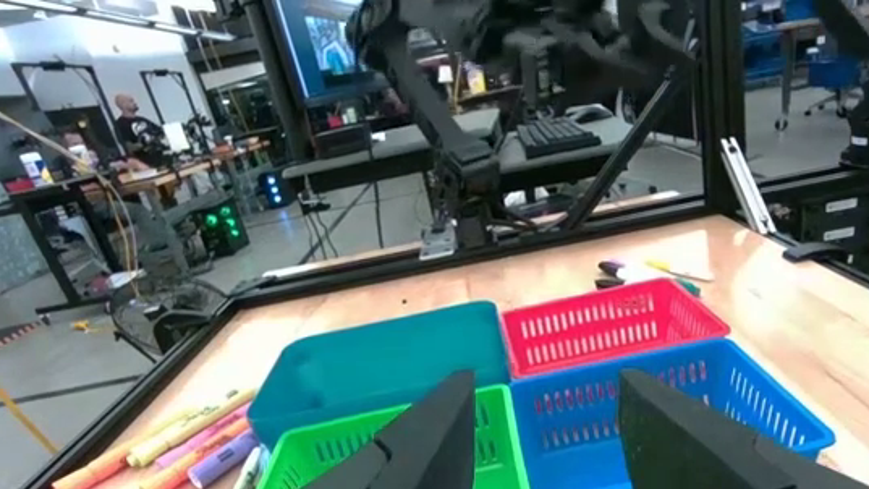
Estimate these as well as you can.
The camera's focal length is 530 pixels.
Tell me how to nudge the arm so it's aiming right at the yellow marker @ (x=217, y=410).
Left 25.7 cm / down 19.9 cm.
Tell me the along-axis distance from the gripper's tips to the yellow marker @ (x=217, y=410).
~30.5 cm.
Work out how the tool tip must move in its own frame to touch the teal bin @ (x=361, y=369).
Left 12.8 cm / down 16.4 cm / forward 31.7 cm.
